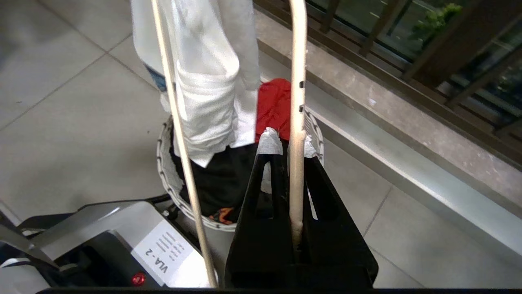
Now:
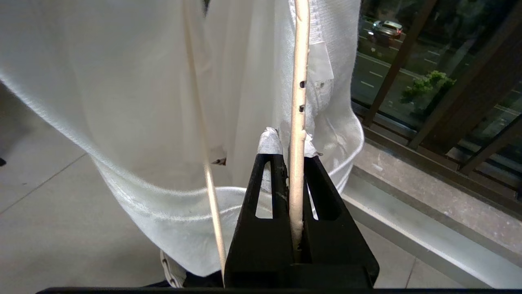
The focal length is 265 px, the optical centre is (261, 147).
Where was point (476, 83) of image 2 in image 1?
[479, 11]
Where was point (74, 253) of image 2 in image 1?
[79, 168]
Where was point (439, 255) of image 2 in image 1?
[412, 183]
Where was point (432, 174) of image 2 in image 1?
[419, 107]
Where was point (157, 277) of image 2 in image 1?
[157, 191]
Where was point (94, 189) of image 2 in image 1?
[90, 110]
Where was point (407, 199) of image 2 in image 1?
[392, 129]
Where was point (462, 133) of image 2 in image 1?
[455, 67]
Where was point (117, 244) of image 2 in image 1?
[118, 161]
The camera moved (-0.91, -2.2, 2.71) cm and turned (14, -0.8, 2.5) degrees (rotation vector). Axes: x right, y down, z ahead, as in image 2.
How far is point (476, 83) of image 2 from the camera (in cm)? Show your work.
Same point in image 1: (479, 11)
Lens distortion: small
Without the rotation = (479, 11) rotated by (-14, 0.8, -2.5) degrees = (461, 76)
Parallax in x = 461 - 476 = -15 px
Pixels from centre = 461 - 261 = 200 px
Depth = (focal length · move right - pixels from centre · move ahead) / parallax = (265 · (-0.91) - 200 · 2.71) / (-15) = (-241.15 - 542) / (-15) = -783.15 / (-15) = 52.2 cm
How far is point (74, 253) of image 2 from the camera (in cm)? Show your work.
Same point in image 1: (79, 168)
Lens distortion: small
Without the rotation = (79, 168) rotated by (-14, 0.8, -2.5) degrees = (77, 244)
Parallax in y = 244 - 253 = -9 px, too small to triangulate
Depth ≈ 81.3 cm
